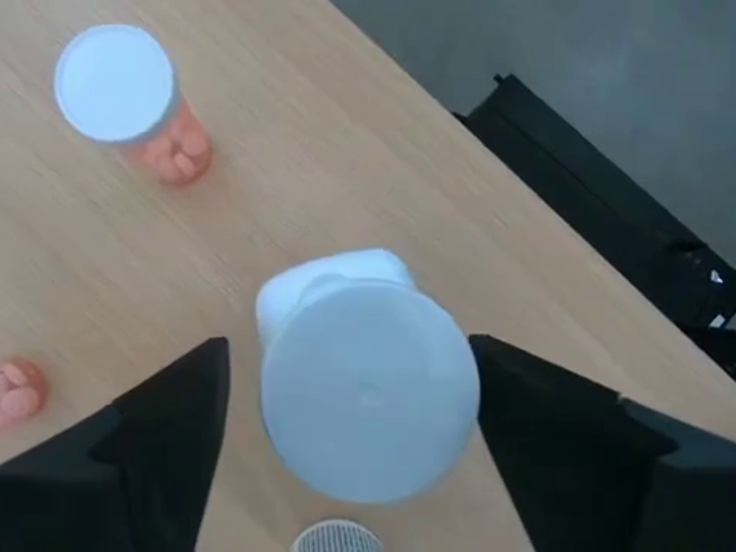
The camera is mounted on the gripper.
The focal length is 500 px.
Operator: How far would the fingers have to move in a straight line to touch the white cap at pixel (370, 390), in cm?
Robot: 2.3 cm.
